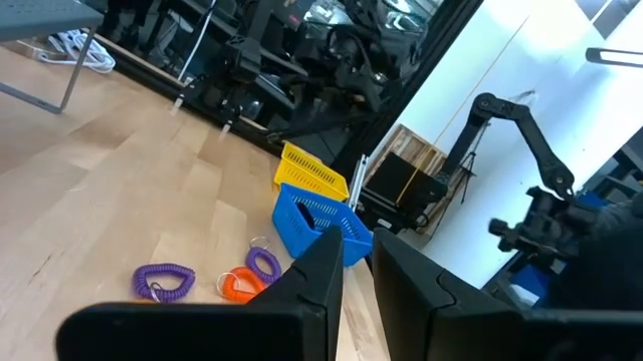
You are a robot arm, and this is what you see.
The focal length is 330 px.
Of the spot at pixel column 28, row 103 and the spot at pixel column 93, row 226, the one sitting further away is the spot at pixel column 28, row 103.
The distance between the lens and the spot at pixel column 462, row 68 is 200.4 centimetres.
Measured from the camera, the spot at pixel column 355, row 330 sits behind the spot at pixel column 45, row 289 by 16.7 centimetres.
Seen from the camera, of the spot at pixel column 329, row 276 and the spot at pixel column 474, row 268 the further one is the spot at pixel column 474, row 268.
